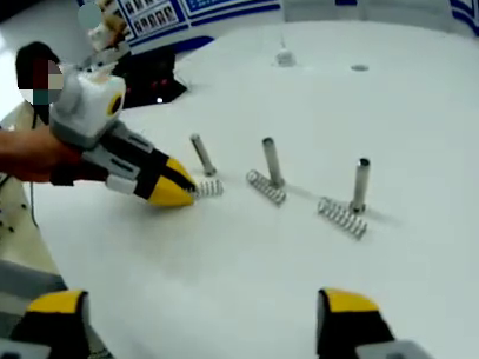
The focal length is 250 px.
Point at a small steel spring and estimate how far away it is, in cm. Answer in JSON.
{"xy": [208, 188], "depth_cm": 29.6}
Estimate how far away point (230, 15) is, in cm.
221.6
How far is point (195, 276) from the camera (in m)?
0.21
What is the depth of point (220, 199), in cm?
27.7
